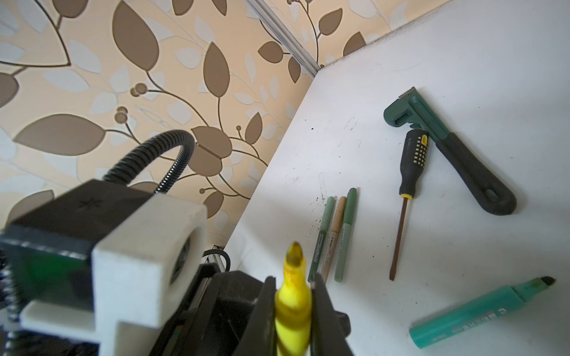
(1) Does the teal pen seen at (505, 299) lie on the left-hand or right-hand side of the gripper?
Solution: right
(2) Quick one: lateral offset from the jaws to the grey-green marker seen at (351, 197)?
Solution: 100mm to the right.
(3) what's the forward distance to the grey-green marker seen at (351, 197) from the fingertips along the gripper's pointing direction
Solution: 213mm along the approach axis.
(4) please estimate depth for the teal pen seen at (505, 299)
Solution: Close to 160mm.
(5) Which way in the onboard image, up or down, gets the tool pointing at the teal pen seen at (505, 299)?
Solution: Shift down.
